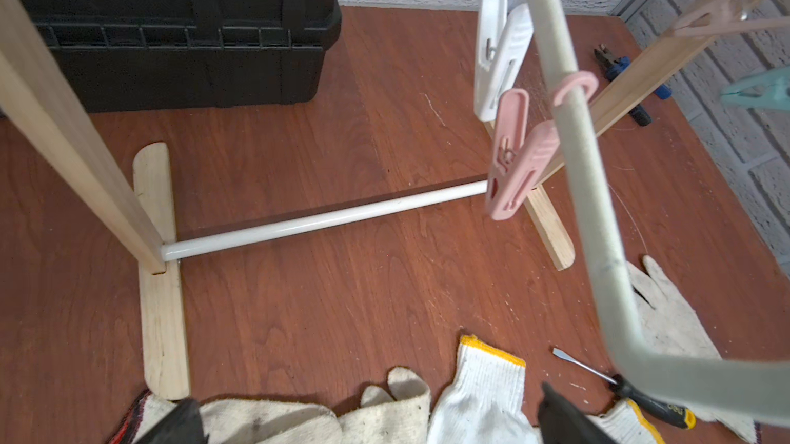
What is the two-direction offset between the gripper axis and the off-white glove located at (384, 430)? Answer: It's 0.008 m right and 0.199 m down.
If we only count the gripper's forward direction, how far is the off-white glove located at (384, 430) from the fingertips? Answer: Around 0.122 m forward.
